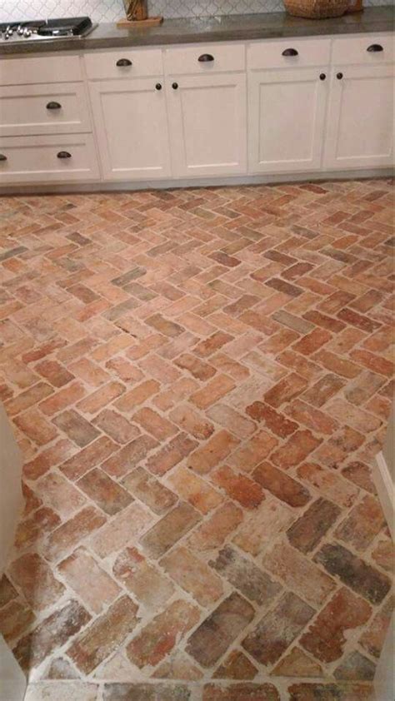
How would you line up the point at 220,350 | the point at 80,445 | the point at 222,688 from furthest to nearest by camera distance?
the point at 220,350
the point at 80,445
the point at 222,688

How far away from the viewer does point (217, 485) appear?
1786 mm

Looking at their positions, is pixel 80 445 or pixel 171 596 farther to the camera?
pixel 80 445

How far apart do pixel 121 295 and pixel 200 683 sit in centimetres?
182

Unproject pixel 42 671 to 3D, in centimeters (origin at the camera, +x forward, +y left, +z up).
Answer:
(136, 40, -82)

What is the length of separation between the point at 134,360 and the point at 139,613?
1.10m

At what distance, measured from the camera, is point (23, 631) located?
1.44m

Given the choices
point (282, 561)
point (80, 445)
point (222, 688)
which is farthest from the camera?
point (80, 445)

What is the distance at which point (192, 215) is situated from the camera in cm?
342

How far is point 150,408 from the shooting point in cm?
209

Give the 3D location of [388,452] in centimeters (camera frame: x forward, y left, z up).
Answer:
(164, -59, -31)

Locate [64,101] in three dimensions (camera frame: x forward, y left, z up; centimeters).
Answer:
(342, 85, 159)

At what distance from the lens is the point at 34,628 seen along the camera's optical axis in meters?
1.45

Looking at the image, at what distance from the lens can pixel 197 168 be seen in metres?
3.62

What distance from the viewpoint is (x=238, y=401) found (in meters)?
2.09

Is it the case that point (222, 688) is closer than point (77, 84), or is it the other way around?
point (222, 688)

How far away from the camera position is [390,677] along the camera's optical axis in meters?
1.15

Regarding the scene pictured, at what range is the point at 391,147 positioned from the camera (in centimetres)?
348

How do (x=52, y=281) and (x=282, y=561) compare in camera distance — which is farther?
(x=52, y=281)

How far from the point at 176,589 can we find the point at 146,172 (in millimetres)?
2878

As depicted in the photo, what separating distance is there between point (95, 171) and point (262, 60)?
1.29 m

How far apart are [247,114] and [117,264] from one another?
1344mm

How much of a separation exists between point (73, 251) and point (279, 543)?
7.04ft
